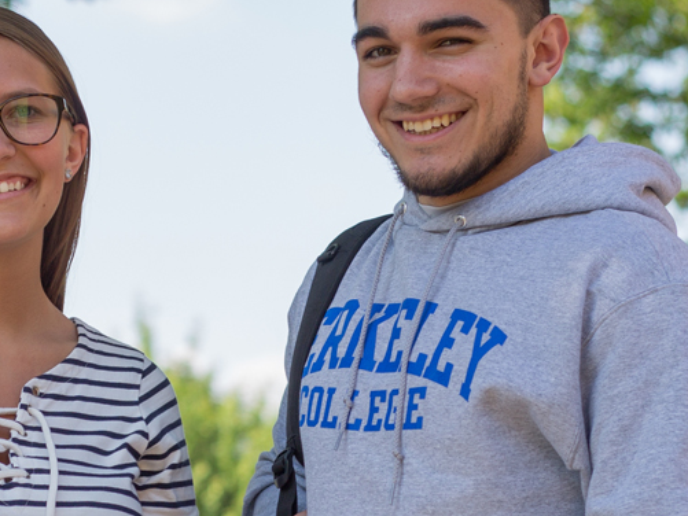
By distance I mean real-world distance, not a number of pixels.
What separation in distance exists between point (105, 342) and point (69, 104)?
45cm

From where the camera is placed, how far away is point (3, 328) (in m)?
2.76

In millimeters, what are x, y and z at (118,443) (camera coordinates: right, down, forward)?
(-399, 330, 2673)

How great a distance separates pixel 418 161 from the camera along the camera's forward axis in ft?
7.97

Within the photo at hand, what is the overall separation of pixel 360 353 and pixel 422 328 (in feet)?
0.44

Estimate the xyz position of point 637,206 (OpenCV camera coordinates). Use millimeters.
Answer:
(435, -77, 2305)

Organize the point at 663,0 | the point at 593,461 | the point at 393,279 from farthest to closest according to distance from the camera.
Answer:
1. the point at 663,0
2. the point at 393,279
3. the point at 593,461

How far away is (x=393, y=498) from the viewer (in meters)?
2.29

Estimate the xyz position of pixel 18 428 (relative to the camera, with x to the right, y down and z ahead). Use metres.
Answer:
(-0.55, 0.29, 2.56)

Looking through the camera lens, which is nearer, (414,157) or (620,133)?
(414,157)

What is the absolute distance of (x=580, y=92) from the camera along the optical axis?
604 inches

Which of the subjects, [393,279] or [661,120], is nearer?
[393,279]

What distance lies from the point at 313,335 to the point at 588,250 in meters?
0.56

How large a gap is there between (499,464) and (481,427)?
6cm

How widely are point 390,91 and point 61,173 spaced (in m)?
0.69

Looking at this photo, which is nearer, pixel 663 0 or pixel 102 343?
pixel 102 343

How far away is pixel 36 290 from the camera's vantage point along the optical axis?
9.33 feet

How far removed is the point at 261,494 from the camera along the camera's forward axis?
2773 mm

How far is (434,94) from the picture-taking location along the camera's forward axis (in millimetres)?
2368

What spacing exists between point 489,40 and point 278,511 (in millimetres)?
870

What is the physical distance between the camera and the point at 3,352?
2.72 m

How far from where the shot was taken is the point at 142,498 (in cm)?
272

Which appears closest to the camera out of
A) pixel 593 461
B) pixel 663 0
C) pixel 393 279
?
pixel 593 461
